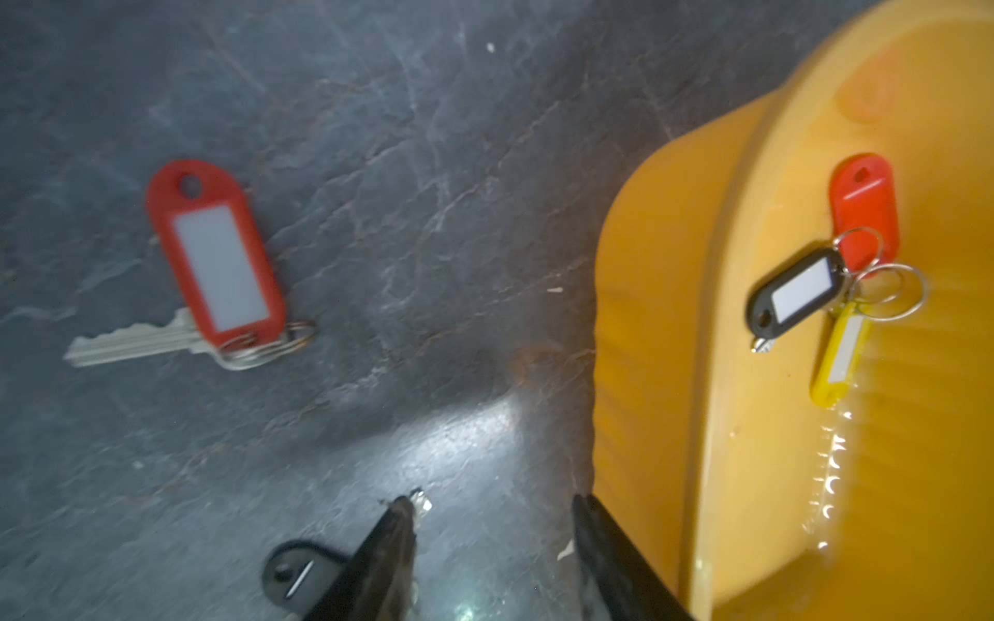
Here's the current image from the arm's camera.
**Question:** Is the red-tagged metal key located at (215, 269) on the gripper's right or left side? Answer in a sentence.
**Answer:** In this image, the red-tagged metal key located at (215, 269) sits on the gripper's left.

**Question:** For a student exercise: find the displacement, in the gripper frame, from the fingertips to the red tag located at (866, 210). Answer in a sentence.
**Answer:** To land the fingertips on the red tag located at (866, 210), translate the gripper 15.1 centimetres to the right, 6.0 centimetres up and 8.0 centimetres forward.

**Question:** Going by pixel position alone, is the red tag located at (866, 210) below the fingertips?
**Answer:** No.

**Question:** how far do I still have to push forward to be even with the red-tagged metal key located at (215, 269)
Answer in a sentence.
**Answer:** The forward offset of the red-tagged metal key located at (215, 269) from the gripper's fingertips along the tool axis is 2.6 centimetres.

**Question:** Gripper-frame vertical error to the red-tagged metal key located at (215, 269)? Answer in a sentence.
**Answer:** In the end effector frame, the vertical misalignment between the approach axis and the red-tagged metal key located at (215, 269) is 5.6 centimetres up.

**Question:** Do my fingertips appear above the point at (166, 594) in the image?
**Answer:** Yes.

